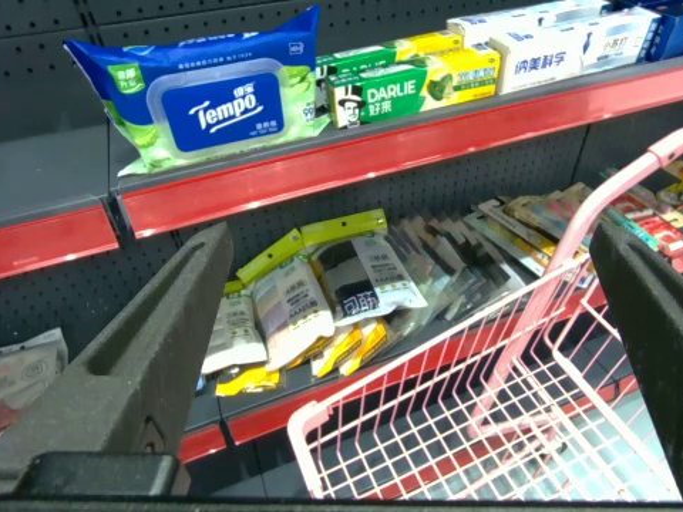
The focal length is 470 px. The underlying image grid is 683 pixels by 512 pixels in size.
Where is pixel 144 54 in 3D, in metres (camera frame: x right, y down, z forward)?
(-0.148, -0.153, 0.363)

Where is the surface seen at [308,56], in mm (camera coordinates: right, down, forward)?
(-28, -174, 408)

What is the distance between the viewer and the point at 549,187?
1.056 m

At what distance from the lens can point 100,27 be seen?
1.945ft

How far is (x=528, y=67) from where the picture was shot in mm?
532

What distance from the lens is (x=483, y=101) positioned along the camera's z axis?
51.7 cm

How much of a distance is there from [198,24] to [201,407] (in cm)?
54.4

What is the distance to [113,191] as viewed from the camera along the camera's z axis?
0.417 metres

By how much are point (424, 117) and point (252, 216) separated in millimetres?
426

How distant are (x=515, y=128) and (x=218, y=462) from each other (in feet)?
2.712

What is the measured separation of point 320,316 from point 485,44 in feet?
1.495

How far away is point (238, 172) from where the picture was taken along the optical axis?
438 mm

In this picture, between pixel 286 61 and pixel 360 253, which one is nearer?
pixel 286 61

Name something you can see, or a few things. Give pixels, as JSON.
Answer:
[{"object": "pink wire cart", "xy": [531, 384]}]

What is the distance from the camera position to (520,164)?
97.3 centimetres

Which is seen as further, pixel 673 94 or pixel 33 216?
pixel 673 94

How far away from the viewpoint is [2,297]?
765 mm

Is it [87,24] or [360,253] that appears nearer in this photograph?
[87,24]
